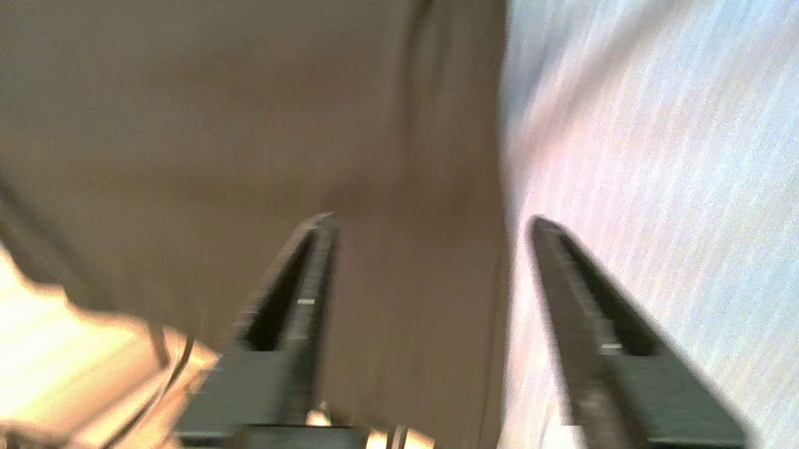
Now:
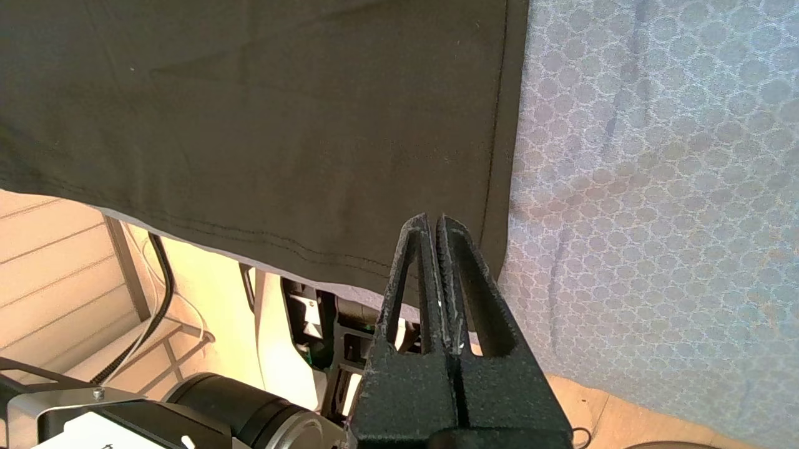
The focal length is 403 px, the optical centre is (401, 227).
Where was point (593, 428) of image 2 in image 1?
out of view
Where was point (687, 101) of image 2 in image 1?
hidden
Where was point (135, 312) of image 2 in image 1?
[155, 359]
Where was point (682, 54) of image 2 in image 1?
hidden
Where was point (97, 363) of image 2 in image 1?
[117, 412]
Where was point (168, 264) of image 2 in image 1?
hidden
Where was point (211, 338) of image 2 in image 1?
hidden
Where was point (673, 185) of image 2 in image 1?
hidden
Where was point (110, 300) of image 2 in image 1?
[131, 349]
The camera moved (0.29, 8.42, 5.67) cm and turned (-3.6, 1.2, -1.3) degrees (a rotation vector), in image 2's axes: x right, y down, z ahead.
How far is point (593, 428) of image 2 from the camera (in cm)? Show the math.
In image 1: out of view, so can't triangulate
Depth ≈ 82.2 cm
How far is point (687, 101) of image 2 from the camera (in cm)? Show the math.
In image 1: hidden, so can't triangulate
Depth ≈ 13.9 cm
